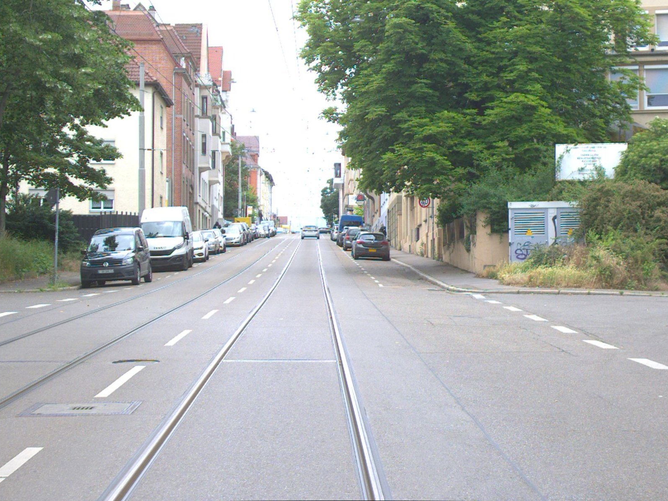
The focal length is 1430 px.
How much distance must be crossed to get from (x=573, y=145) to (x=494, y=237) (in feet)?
13.5

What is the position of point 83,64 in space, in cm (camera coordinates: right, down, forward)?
(-658, -485, 3753)

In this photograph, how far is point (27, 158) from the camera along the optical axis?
5295 cm

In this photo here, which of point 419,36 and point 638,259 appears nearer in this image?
point 638,259

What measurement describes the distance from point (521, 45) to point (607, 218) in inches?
415

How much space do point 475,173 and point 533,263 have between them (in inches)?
374

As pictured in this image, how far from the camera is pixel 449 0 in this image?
5156 cm

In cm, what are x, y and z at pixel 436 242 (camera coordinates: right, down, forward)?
(515, -39, 7181)

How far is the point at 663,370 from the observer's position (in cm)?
1693

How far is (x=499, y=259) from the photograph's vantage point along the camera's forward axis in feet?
160

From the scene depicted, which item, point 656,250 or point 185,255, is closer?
point 656,250

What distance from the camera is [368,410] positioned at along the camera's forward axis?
1216 centimetres

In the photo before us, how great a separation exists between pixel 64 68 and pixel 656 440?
91.5 feet

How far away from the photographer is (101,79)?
40.8 metres

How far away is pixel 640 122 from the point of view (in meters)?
58.5

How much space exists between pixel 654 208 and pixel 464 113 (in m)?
9.50

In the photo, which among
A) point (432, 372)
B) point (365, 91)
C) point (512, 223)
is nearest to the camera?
point (432, 372)

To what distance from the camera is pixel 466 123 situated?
51.5 m

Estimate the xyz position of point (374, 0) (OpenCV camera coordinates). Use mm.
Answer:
(1525, -9284, 53490)

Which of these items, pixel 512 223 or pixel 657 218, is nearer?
pixel 657 218

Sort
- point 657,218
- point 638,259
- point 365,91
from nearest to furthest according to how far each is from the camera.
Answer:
point 638,259 < point 657,218 < point 365,91

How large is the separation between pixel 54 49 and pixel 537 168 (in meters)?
21.8

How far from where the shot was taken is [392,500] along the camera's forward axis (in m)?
8.30
